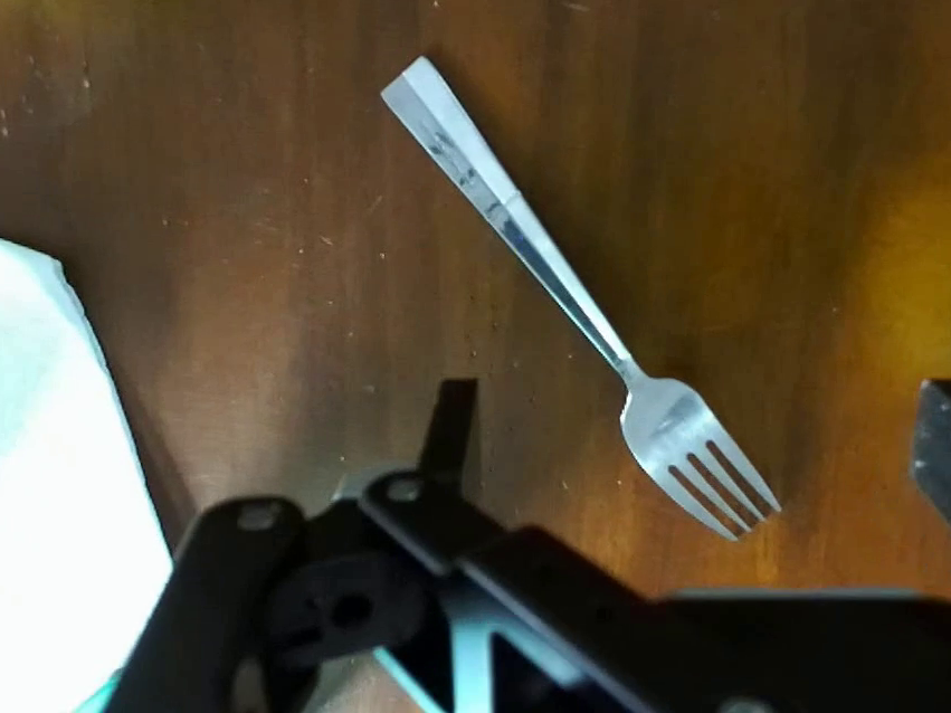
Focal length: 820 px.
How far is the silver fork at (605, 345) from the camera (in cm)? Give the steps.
Real span: about 18.5 cm
Edge pixels: (400, 76), (747, 531)
Apparent span = sqrt((747 - 400)^2 + (531 - 76)^2) = 572 px
Distance = focal length * real span / apparent span = 820 * 18.5 / 572 = 26.5 cm
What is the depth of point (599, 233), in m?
0.26
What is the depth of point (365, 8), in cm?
25.2
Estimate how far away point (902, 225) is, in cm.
25.1
